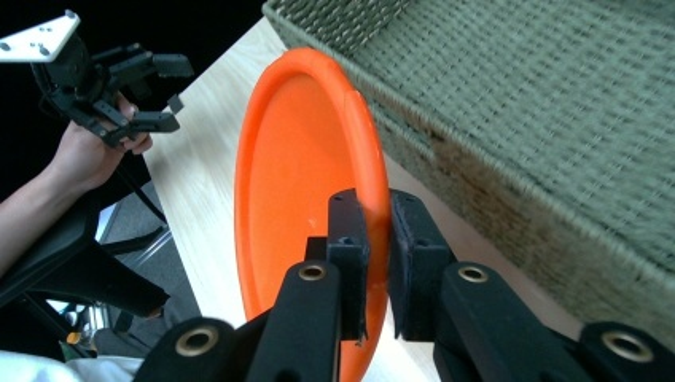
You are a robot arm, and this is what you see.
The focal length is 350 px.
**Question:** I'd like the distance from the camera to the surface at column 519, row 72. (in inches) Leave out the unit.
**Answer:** 12.2

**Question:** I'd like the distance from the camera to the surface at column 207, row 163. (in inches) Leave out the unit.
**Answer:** 18.0

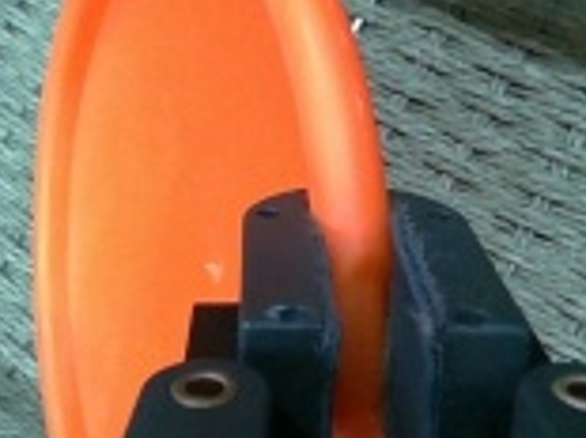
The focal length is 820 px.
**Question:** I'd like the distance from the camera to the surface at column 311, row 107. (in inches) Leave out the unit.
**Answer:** 3.9

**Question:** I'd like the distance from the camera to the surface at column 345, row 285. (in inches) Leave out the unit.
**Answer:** 3.7

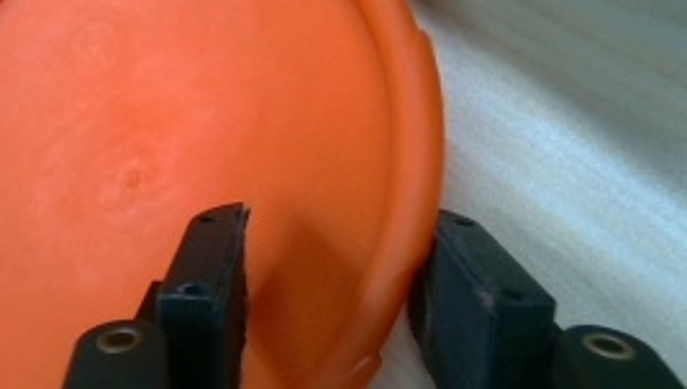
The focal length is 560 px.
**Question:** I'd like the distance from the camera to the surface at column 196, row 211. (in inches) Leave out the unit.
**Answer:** 4.2

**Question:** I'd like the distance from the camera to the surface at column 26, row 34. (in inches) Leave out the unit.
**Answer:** 5.0

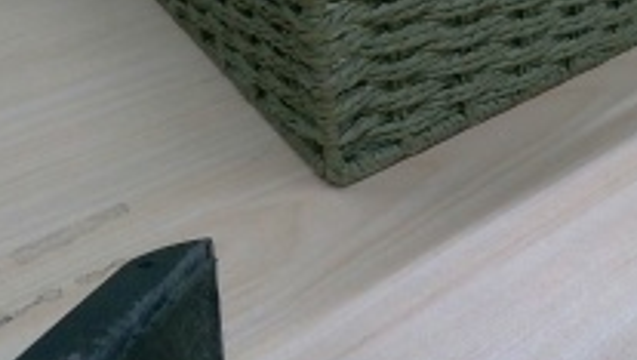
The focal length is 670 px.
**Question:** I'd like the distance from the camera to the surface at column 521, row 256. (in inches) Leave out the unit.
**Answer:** 8.2

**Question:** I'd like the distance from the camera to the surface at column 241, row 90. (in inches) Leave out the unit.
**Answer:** 11.5

